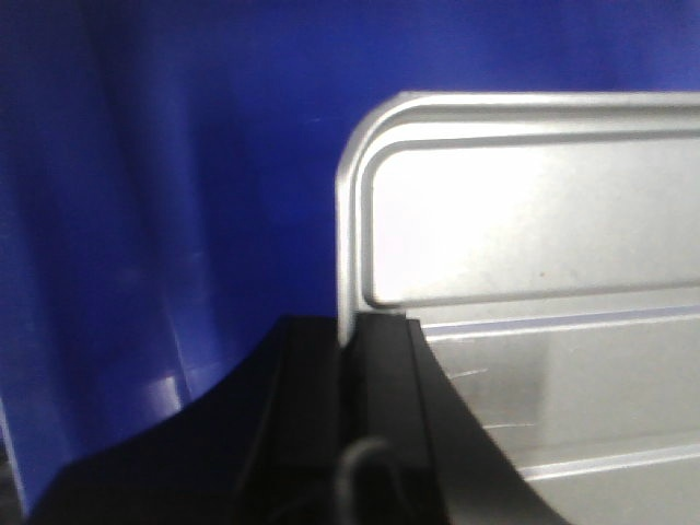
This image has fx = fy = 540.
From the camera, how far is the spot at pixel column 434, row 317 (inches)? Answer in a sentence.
The estimated depth of the spot at pixel column 434, row 317 from the camera is 5.3 in.
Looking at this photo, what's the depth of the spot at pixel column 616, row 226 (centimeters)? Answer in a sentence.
From the viewpoint of this photo, the spot at pixel column 616, row 226 is 13.9 cm away.
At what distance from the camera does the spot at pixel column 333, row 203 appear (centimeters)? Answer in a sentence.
Relative to the camera, the spot at pixel column 333, row 203 sits at a depth of 28.4 cm.
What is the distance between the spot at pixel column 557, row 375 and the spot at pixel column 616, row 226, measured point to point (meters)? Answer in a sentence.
The real-world distance between the spot at pixel column 557, row 375 and the spot at pixel column 616, row 226 is approximately 0.043 m.
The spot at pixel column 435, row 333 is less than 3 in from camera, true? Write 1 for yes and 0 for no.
0
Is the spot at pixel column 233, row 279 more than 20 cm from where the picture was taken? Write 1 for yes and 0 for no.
1
